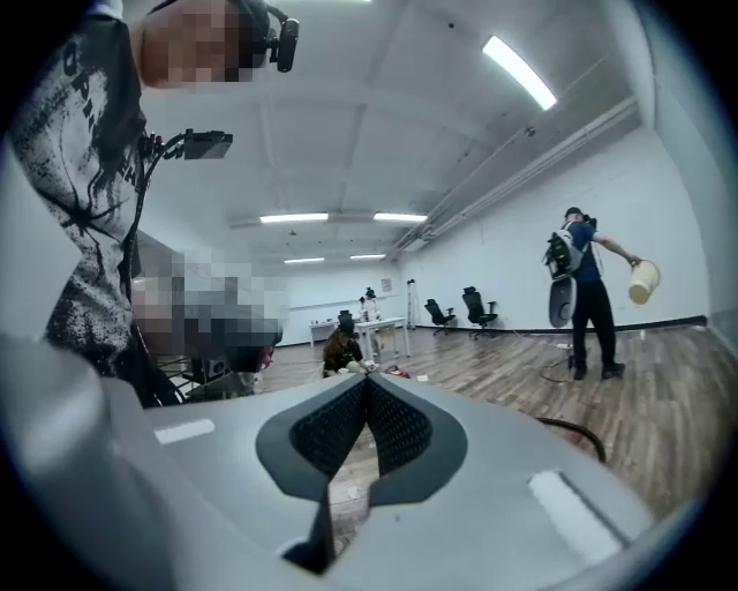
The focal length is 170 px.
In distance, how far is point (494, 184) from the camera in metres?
2.50

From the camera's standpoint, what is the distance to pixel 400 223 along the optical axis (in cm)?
455.3

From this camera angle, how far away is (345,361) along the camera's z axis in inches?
69.12

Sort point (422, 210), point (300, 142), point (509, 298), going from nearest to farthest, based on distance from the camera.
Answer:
point (300, 142)
point (509, 298)
point (422, 210)

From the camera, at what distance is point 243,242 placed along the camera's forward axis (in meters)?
4.08

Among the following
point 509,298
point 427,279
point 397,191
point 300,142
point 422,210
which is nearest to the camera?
point 300,142

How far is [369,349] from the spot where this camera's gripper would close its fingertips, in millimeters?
2981

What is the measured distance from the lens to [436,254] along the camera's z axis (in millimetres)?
4613

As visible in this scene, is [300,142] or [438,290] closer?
[300,142]

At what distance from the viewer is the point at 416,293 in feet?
18.47

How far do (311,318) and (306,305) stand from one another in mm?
434

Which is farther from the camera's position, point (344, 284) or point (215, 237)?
point (344, 284)

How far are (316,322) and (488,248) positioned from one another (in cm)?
494.7

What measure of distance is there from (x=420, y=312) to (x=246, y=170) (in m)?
5.64

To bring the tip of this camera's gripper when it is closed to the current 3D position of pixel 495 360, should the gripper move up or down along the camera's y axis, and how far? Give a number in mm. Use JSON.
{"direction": "down", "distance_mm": 829}

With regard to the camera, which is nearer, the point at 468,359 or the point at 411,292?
the point at 468,359

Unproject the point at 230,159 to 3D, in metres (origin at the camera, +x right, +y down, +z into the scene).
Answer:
(-2.234, -2.156, 1.982)

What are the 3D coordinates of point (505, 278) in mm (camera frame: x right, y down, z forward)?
(2578, -273, 2811)

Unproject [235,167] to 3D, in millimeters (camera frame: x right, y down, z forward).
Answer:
(-2234, -2114, 2165)

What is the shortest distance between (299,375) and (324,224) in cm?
346.6

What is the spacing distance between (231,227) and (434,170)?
4637mm

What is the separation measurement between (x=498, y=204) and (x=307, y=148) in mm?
3526

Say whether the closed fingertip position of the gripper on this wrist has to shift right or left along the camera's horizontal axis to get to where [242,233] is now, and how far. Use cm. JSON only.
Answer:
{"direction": "left", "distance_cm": 313.2}

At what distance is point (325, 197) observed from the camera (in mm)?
3423

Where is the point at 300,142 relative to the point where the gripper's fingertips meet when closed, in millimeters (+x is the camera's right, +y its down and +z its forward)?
(-1037, -2369, 2004)

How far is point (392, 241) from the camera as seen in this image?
18.305ft

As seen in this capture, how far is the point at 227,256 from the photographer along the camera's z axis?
3.28m
